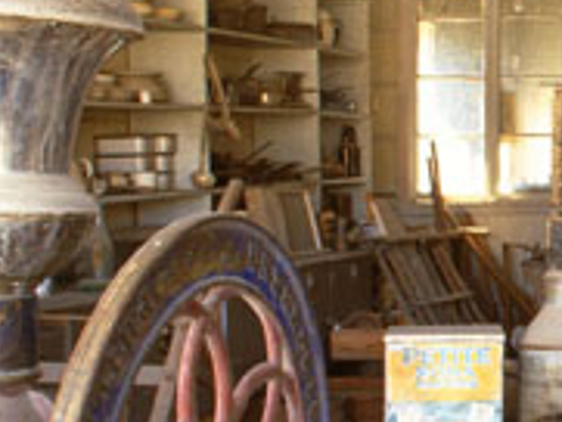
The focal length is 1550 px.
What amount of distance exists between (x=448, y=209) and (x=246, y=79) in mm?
2530

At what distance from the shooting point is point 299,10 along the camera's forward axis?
29.4 ft

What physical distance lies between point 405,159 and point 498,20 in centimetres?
112

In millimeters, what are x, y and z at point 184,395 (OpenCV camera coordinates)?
(-134, 258, 2163)

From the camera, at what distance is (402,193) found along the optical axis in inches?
411

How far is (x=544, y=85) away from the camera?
33.9 ft

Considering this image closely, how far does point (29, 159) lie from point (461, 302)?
7333mm

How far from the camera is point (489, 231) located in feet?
32.9

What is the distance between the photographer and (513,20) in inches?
408

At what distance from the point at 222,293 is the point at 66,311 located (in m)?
3.43

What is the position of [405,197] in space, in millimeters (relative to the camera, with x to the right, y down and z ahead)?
(839, -94, 10429)

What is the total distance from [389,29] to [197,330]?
27.7 ft

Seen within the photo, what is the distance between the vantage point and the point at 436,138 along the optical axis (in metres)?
10.4

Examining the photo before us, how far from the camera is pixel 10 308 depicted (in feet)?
6.84

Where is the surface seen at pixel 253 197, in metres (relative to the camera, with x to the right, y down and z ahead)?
(-0.14, -0.07, 7.71)

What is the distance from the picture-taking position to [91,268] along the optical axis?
6.32 meters

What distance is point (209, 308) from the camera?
85.3 inches
